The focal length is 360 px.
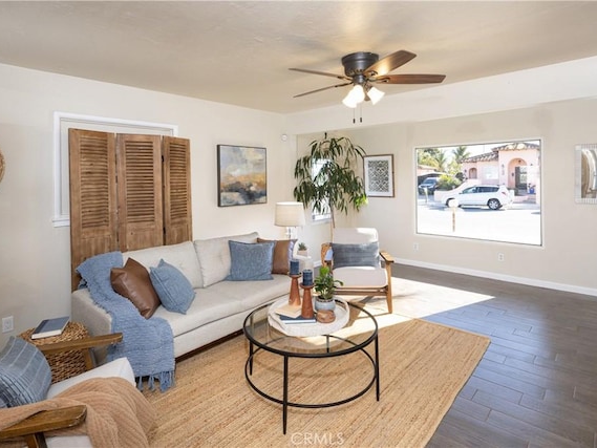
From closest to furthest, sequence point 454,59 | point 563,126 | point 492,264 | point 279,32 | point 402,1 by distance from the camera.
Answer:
point 402,1
point 279,32
point 454,59
point 563,126
point 492,264

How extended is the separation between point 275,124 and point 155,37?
3.20m

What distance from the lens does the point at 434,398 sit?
252 centimetres

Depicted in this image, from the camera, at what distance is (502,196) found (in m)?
5.65

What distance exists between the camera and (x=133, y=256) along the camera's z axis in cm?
340

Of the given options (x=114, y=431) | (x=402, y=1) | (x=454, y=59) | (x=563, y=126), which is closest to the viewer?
(x=114, y=431)

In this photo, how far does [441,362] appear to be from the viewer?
3.00 meters

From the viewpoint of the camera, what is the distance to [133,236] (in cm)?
388

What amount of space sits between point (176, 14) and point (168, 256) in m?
2.16

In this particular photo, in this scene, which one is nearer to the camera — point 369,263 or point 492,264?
point 369,263

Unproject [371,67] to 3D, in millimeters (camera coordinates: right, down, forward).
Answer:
(572, -1215, 2776)

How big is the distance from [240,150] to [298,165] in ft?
3.80

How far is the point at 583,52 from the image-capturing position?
10.6 feet

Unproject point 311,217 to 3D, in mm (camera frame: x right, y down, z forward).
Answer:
(231, -113, 6501)

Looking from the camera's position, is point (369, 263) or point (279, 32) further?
point (369, 263)

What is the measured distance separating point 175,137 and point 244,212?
1579 mm

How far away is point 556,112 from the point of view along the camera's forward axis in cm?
471

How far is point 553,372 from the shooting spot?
9.18 feet

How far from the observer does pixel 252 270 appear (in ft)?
12.8

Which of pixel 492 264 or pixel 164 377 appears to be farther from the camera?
pixel 492 264

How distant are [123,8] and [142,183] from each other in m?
1.96

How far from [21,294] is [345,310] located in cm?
305

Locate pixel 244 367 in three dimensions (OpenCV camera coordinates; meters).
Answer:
(-0.44, 1.17, 2.93)
